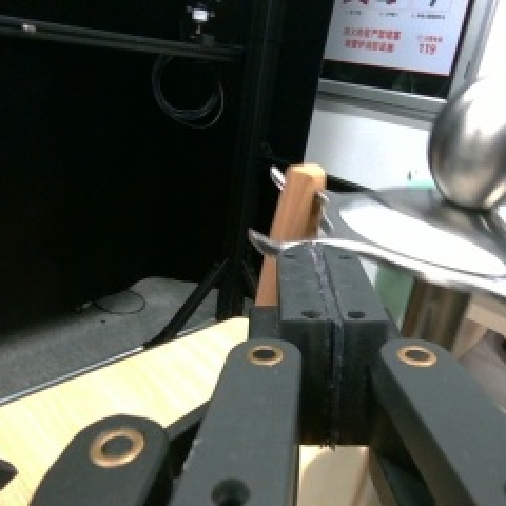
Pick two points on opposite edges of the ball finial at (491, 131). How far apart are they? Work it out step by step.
Real size: about 3.5 cm
Opposite edges: (491, 76), (491, 207)
Size in pixels = 207 - 76 = 131 px
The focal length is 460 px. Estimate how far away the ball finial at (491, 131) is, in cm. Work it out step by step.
Distance from the camera = focal length * real size / size in pixels = 460 * 3.5 / 131 = 12.3 cm
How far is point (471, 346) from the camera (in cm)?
190.0
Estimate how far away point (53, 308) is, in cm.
157.1
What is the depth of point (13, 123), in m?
1.231
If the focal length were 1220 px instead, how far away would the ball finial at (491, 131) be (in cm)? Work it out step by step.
Distance from the camera = focal length * real size / size in pixels = 1220 * 3.5 / 131 = 32.6 cm
